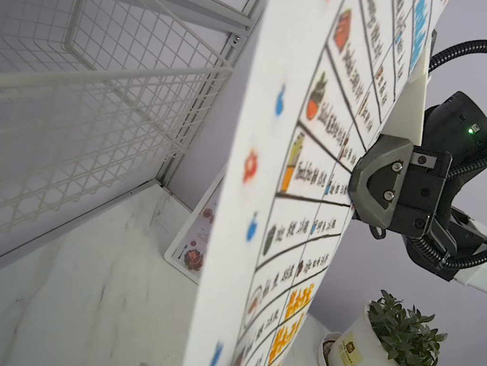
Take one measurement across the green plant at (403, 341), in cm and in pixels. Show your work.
Actual size ≈ 11.8 cm
Opposite edges: (387, 357), (433, 314)
Apparent size = √((433 − 387)² + (357 − 314)²) = 63 px
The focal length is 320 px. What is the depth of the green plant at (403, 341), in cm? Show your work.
Depth = focal length × actual size ÷ apparent size = 320 × 11.8 ÷ 63 = 59.9 cm
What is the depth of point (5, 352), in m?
0.376
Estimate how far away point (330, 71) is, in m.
0.079
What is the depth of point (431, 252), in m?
0.324
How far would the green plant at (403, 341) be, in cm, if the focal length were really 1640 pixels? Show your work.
Depth = focal length × actual size ÷ apparent size = 1640 × 11.8 ÷ 63 = 307.2 cm
